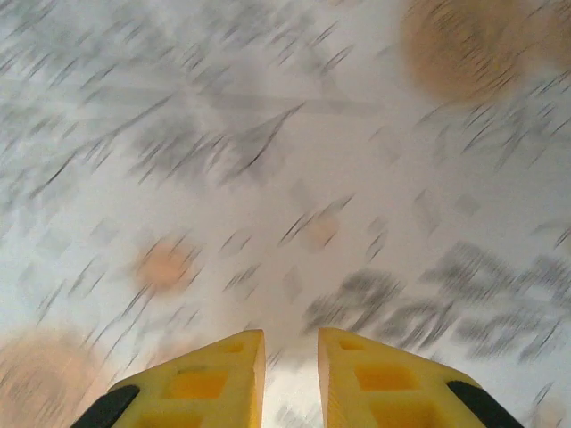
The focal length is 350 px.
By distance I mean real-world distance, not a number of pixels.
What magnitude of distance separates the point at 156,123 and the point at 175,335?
2.57 inches

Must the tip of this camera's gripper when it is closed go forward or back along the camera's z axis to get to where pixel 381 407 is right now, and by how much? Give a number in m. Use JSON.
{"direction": "back", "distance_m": 0.035}

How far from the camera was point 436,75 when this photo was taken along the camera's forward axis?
0.361 feet

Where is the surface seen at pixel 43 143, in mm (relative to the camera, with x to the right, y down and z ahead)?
(-73, -21, 103)

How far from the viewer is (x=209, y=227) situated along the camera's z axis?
0.107 meters

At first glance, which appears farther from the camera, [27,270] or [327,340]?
[27,270]

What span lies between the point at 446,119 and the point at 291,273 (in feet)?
0.228

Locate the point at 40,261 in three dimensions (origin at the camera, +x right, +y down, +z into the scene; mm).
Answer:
(-75, 14, 104)

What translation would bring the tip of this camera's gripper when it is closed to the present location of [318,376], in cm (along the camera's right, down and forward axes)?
(0.8, 1.2, 0.8)

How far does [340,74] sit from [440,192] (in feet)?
0.160

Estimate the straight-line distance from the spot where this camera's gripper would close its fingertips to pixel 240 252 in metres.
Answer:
0.032

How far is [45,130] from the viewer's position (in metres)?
0.103

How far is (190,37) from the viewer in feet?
0.344

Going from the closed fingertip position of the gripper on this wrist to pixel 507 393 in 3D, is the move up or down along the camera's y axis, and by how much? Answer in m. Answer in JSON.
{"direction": "down", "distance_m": 0.024}

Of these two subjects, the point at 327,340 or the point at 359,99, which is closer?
the point at 327,340

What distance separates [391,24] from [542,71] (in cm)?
5.2

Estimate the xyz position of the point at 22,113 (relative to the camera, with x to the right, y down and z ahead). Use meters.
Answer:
(-0.079, -0.030, 0.102)

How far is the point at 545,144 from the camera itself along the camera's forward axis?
113mm

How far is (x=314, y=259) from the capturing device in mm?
109

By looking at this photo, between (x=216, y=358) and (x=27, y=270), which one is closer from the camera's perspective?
(x=216, y=358)

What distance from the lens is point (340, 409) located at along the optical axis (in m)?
0.062

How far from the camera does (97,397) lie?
106 millimetres

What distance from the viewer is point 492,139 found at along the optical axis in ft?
0.366

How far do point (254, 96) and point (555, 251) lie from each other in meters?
0.110

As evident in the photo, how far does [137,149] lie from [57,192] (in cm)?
2.7
